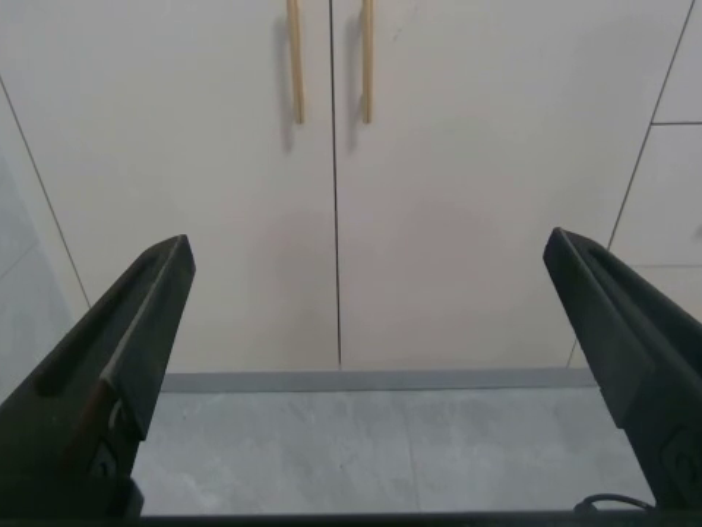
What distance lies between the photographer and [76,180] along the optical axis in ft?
2.048

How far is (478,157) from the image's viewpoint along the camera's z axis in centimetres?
62.9

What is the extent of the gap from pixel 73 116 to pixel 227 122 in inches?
7.39

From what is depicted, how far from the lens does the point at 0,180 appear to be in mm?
594

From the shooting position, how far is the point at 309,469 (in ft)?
2.776

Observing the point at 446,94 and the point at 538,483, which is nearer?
the point at 446,94

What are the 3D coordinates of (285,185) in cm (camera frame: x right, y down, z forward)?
(-8.9, -10.5, 64.2)

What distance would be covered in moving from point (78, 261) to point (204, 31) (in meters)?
0.392

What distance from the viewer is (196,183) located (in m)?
0.635

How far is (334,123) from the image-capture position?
0.595 m

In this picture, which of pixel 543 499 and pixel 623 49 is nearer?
pixel 623 49

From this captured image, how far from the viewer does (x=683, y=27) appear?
0.550 meters

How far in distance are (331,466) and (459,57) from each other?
68.7 centimetres

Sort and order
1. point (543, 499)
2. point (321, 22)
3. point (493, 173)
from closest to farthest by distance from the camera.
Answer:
point (321, 22) < point (493, 173) < point (543, 499)

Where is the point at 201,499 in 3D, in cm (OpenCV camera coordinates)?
(-25.7, 40.4, 80.1)

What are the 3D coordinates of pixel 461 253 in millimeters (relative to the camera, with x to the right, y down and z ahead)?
(162, -14, 717)

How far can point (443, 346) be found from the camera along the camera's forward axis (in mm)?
833

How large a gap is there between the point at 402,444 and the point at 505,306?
322 mm

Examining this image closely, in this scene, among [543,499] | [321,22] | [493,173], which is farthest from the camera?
[543,499]

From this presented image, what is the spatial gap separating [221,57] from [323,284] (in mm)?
350

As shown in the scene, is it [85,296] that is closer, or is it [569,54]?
[569,54]

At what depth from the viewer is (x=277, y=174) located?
0.633m

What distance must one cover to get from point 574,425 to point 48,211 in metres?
0.951
